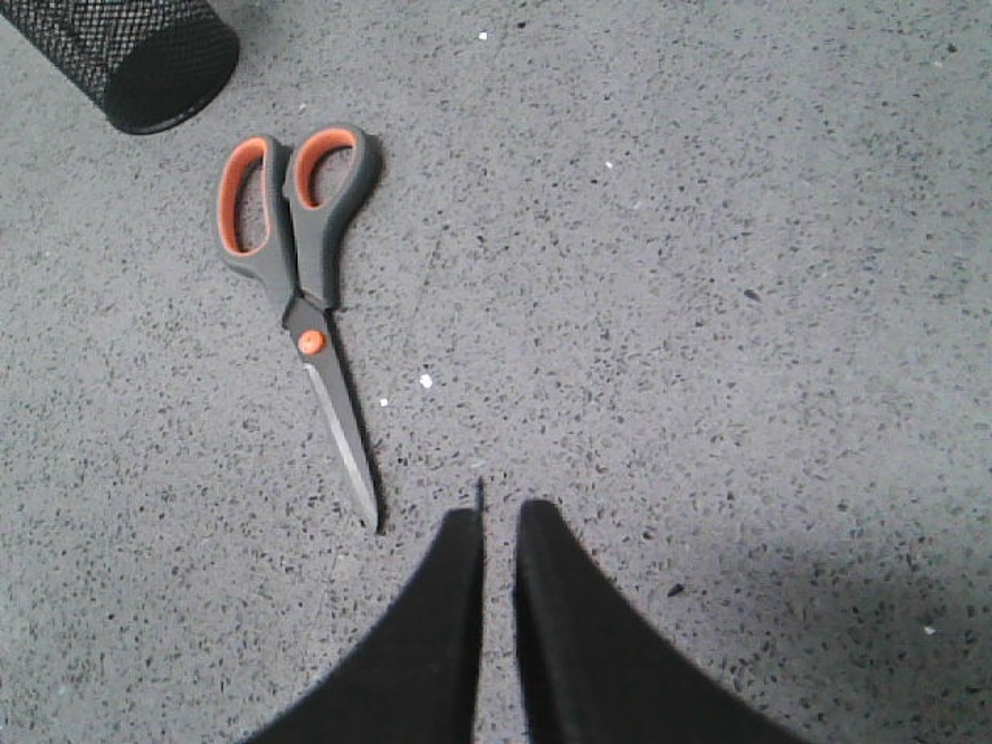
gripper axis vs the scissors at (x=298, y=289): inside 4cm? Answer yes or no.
No.

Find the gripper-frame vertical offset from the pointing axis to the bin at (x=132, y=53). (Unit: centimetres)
up 7.8

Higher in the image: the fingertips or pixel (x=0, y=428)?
Pixel (x=0, y=428).

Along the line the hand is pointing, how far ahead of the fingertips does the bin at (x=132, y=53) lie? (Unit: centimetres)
31.4

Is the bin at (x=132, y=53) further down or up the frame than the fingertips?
Up.

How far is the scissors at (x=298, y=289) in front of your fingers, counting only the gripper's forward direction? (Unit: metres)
0.200

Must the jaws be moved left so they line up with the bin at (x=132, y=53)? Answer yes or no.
Yes.

